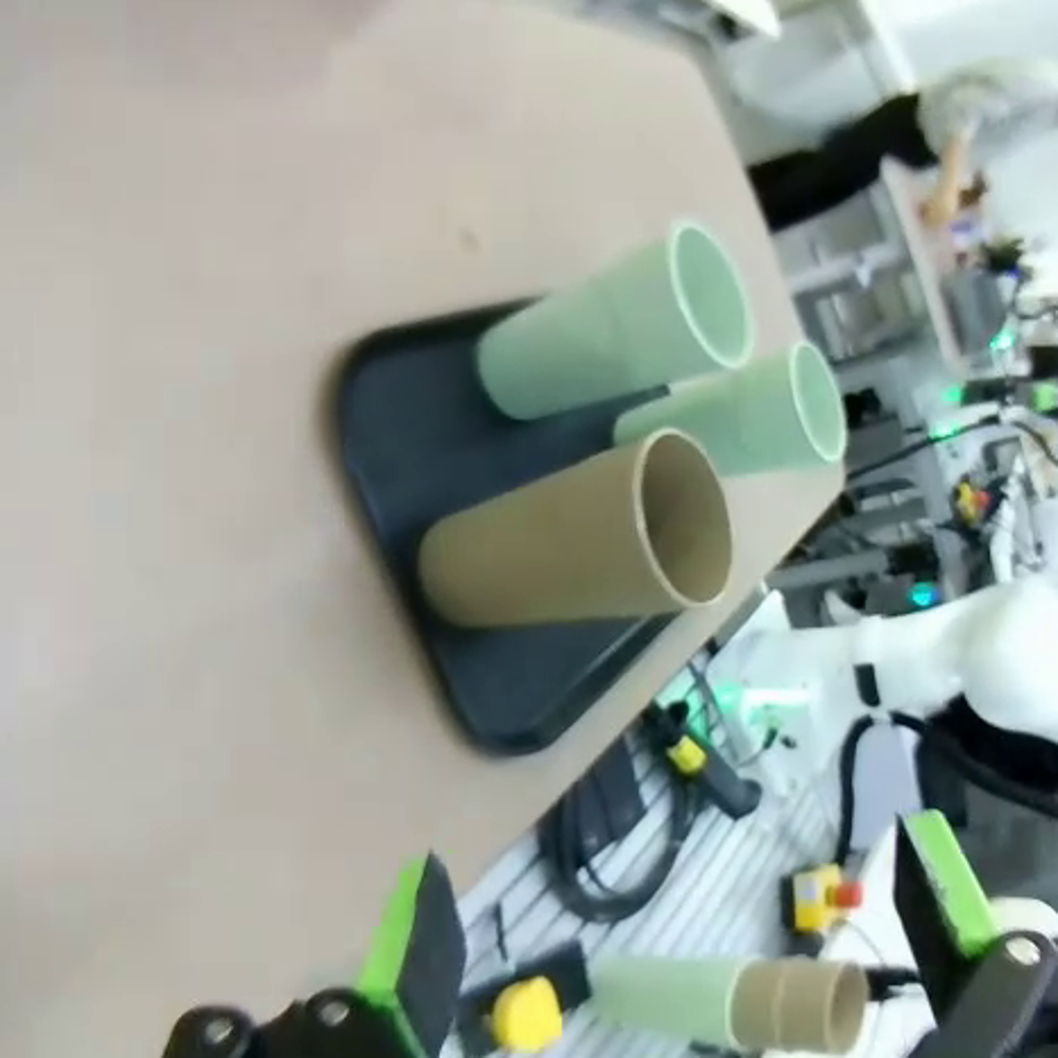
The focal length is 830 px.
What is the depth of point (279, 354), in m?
0.396
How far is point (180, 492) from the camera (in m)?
0.337
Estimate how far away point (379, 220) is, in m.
0.467
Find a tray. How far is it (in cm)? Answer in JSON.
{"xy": [431, 449], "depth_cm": 47.2}
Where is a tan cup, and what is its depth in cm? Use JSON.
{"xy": [617, 538], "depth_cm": 35.6}
